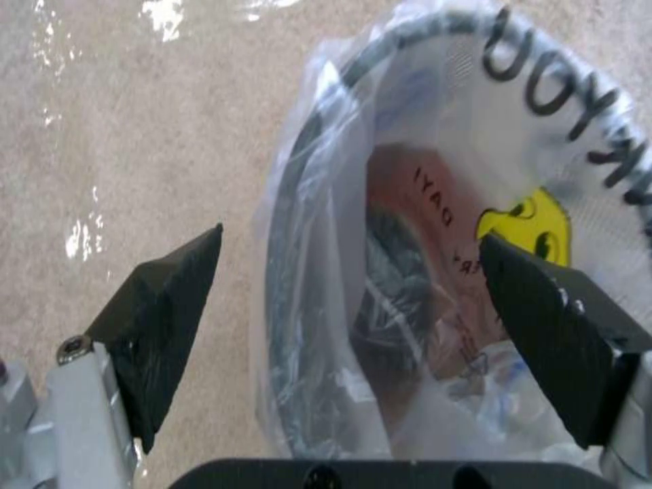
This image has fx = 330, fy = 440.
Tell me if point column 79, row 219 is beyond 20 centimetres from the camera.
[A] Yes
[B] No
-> [A] Yes
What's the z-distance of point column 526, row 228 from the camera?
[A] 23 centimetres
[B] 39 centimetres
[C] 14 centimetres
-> [A] 23 centimetres
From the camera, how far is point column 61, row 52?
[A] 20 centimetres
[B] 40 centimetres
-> [B] 40 centimetres
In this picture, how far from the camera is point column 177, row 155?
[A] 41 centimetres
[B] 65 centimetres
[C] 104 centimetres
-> [A] 41 centimetres
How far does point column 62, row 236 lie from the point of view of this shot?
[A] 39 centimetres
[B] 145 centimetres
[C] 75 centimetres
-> [A] 39 centimetres
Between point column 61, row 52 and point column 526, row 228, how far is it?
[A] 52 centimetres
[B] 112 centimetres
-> [A] 52 centimetres
